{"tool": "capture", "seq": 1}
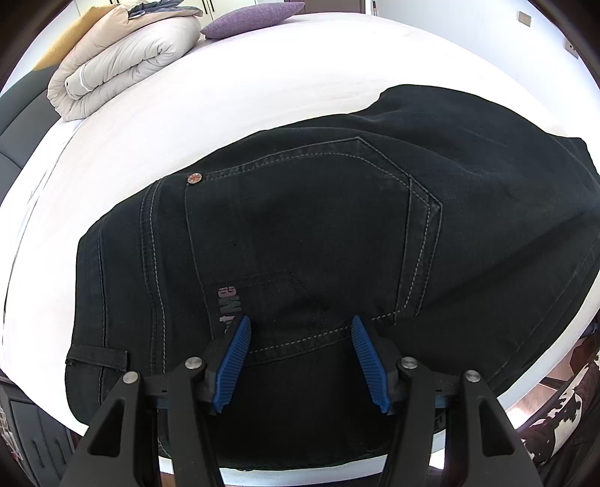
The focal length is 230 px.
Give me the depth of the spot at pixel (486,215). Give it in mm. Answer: 143
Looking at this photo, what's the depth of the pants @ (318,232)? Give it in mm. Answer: 157
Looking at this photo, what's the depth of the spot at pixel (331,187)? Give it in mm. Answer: 162
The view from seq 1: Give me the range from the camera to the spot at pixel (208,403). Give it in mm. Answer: 66
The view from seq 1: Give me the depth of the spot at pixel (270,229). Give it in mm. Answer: 160
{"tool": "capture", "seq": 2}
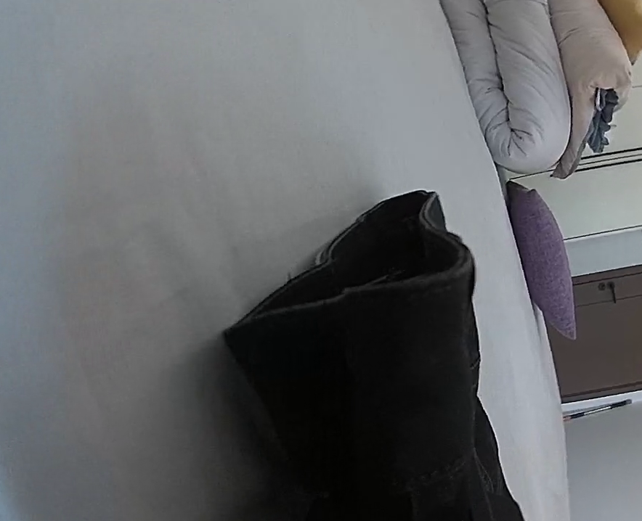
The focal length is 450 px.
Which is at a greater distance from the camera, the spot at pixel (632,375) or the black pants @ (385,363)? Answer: spot at pixel (632,375)
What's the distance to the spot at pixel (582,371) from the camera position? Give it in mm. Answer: 2629
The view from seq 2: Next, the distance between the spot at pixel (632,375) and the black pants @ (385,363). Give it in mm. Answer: 3294
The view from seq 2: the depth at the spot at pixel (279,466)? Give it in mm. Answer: 128
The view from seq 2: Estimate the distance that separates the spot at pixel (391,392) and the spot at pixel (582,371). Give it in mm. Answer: 3179
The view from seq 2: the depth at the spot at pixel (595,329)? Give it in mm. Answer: 2593
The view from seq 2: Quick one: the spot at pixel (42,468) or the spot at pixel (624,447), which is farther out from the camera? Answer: spot at pixel (624,447)
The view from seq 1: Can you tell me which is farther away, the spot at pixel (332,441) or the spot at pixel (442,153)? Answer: spot at pixel (442,153)
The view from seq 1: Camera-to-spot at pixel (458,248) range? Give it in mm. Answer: 140
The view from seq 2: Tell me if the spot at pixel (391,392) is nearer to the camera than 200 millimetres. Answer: yes
